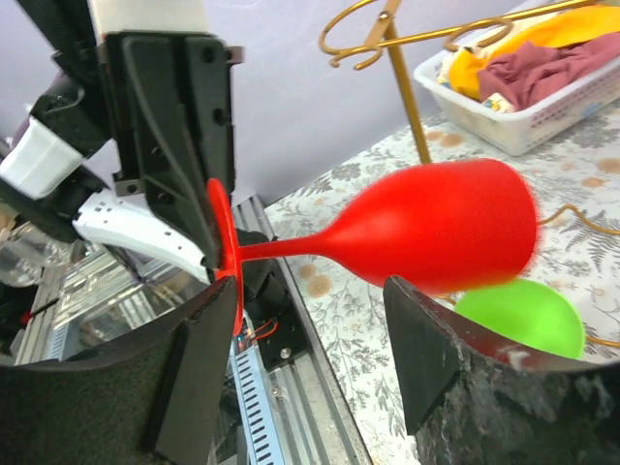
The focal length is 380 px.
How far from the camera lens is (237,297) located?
0.15m

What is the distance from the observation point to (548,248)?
0.47 metres

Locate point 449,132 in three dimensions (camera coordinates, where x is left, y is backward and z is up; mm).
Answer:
(-249, -689, 191)

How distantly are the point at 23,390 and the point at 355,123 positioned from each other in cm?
79.1

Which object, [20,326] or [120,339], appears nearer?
[120,339]

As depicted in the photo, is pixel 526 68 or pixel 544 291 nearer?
pixel 544 291

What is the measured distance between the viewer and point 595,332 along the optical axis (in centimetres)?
38.5

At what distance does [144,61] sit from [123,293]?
68.9 centimetres

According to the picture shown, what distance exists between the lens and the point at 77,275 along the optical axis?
35.09 inches

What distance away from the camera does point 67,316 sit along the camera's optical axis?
2.610 ft

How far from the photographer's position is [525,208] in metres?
0.20

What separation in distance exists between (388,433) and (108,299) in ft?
2.08

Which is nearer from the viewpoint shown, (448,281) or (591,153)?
(448,281)

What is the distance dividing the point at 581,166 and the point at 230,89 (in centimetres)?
52.7

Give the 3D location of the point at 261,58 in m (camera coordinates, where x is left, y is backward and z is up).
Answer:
(0.091, -0.656, 0.310)

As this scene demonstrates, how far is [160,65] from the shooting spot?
0.19 meters

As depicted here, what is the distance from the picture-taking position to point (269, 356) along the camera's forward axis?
51.7 cm
